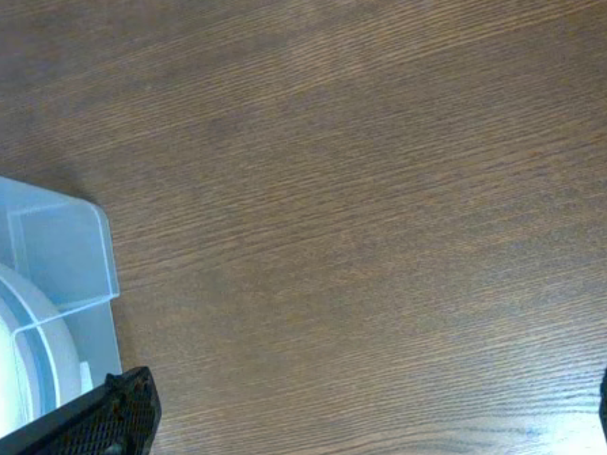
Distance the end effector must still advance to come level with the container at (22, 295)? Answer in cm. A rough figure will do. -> 16 cm.
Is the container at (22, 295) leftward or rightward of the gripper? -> Left.
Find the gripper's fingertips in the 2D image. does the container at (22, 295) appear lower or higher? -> Higher.
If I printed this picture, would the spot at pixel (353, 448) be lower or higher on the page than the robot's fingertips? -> Lower.
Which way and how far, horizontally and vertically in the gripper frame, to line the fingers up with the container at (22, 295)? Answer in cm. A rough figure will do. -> 22 cm to the left, 8 cm down.
